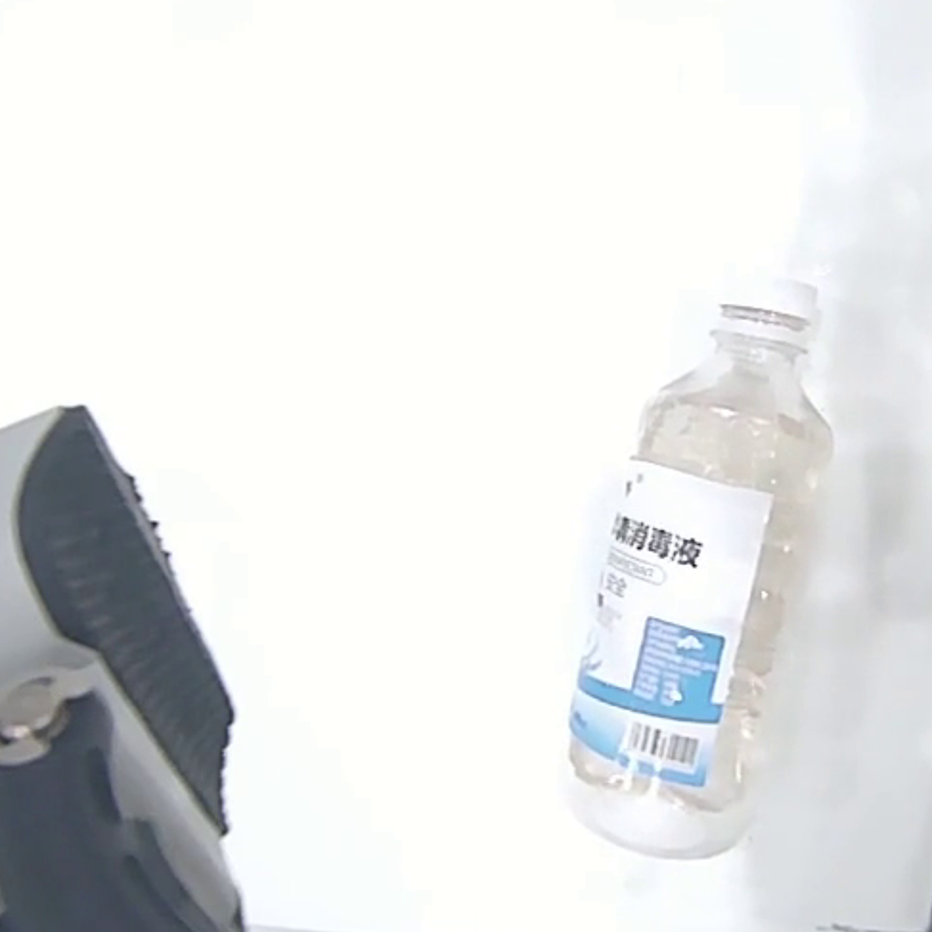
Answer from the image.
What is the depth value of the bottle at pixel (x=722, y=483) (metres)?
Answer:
around 0.269m
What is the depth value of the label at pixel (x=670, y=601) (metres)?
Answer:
around 0.268m
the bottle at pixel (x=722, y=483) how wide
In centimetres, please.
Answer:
around 5.8cm
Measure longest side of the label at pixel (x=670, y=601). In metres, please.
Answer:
around 0.090m
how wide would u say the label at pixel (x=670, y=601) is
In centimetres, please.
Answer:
around 4.4cm
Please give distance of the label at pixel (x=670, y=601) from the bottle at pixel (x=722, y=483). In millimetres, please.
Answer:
around 38mm
